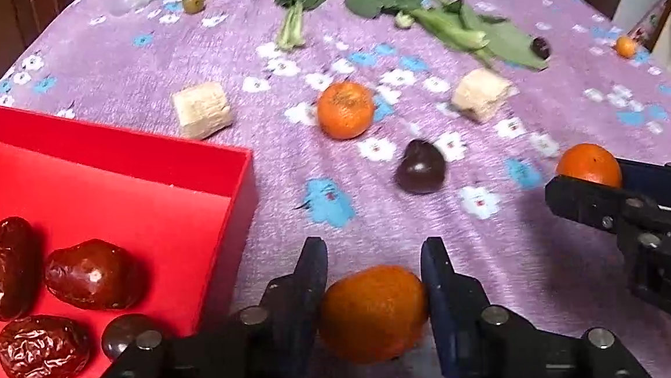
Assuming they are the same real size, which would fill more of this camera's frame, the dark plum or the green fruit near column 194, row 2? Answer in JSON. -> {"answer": "the dark plum"}
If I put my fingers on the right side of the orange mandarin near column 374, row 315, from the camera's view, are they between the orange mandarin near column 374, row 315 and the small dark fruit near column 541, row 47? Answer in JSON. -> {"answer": "yes"}
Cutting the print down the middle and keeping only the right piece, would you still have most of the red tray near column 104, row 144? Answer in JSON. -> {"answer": "no"}
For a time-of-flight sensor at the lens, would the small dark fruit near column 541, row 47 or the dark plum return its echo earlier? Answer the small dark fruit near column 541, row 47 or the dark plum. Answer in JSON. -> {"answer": "the dark plum"}
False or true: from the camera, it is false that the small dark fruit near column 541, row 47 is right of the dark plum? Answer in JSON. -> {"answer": "false"}
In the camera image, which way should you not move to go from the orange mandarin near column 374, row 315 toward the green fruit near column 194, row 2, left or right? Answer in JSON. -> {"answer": "right"}
